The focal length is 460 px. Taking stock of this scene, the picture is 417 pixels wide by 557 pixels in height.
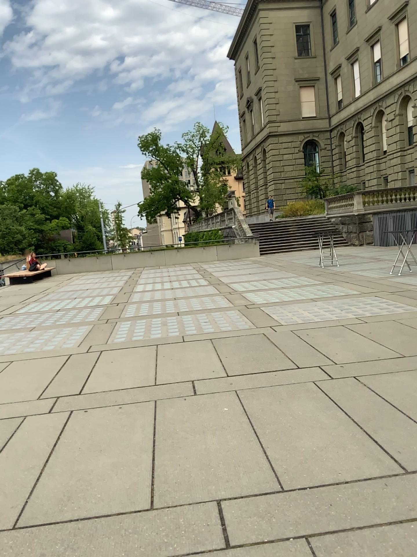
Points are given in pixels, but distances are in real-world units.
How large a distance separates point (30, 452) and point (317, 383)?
8.17ft

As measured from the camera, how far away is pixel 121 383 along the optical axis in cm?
474

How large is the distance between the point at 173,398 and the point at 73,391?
108 cm

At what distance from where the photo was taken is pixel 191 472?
2887 mm

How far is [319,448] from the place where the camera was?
3.06 m

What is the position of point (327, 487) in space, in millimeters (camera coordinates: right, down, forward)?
(668, 1184, 2602)

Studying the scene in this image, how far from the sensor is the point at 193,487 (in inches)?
107

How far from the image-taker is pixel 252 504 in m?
2.50

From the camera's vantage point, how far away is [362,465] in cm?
280

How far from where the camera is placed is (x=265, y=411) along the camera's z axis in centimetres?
373

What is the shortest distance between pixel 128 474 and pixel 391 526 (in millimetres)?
1555

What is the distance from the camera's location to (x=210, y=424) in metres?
3.57

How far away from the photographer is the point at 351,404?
12.2ft

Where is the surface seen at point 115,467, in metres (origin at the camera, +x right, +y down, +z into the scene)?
(-0.62, 1.25, 3.02)

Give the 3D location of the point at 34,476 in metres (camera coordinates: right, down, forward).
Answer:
(-1.13, 1.29, 2.99)
